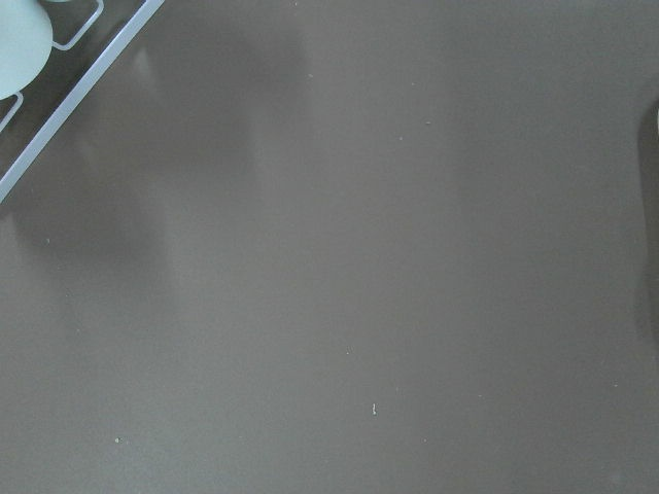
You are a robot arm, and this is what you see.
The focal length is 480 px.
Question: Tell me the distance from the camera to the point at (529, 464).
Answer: 13.5 in

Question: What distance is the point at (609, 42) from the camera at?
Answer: 13.4 in

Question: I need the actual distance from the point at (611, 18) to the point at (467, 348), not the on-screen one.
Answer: 10.1 in

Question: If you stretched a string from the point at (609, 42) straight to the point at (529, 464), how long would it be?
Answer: 12.1 in

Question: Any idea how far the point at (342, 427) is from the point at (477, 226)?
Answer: 6.8 in

